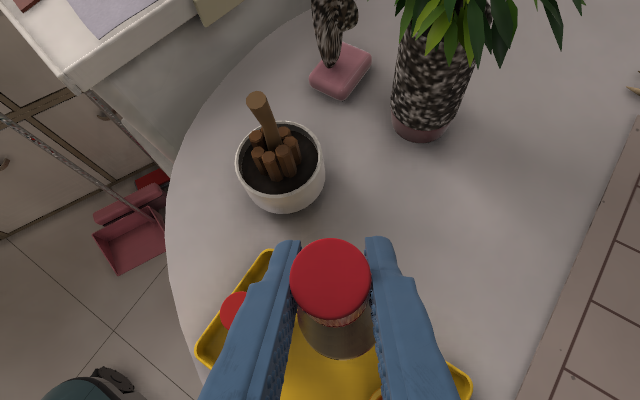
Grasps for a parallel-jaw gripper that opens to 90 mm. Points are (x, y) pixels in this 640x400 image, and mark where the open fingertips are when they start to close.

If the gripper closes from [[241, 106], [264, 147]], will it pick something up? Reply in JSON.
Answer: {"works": true}

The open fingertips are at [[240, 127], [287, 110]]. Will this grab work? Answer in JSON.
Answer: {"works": true}

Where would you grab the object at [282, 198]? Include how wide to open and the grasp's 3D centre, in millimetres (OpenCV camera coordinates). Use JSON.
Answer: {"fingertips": [[244, 130], [285, 115]], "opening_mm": 39, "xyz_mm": [-50, -70, 340]}

